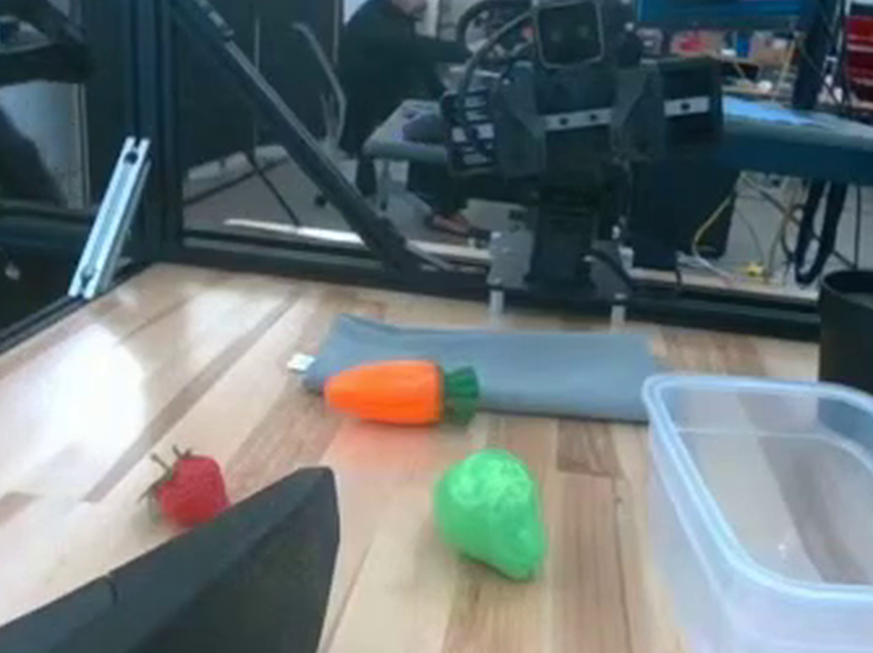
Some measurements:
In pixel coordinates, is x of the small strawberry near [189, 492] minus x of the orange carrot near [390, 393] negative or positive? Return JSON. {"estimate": "negative"}
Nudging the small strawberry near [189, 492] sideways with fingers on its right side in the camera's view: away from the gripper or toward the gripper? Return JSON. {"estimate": "away from the gripper"}
